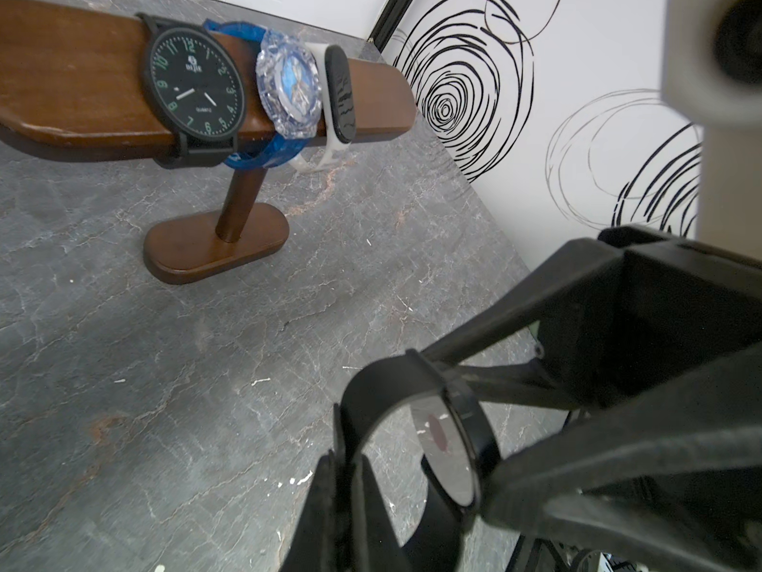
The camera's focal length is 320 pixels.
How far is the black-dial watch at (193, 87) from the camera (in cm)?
13.1
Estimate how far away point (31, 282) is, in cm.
20.4
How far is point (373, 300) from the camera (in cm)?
35.1
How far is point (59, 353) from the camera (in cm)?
19.5
